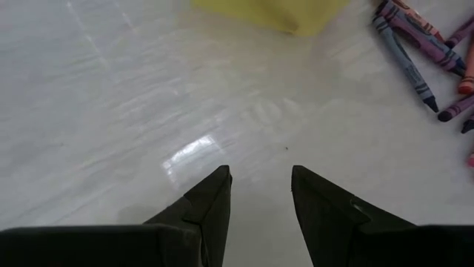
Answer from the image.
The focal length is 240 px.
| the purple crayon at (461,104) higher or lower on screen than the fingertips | higher |
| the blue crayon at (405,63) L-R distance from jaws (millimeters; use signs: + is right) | +131 |
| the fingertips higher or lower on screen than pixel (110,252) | higher |
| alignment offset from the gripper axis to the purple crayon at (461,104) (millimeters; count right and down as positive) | (+176, -12) |
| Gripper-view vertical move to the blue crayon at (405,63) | up |
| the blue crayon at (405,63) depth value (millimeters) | 201 |
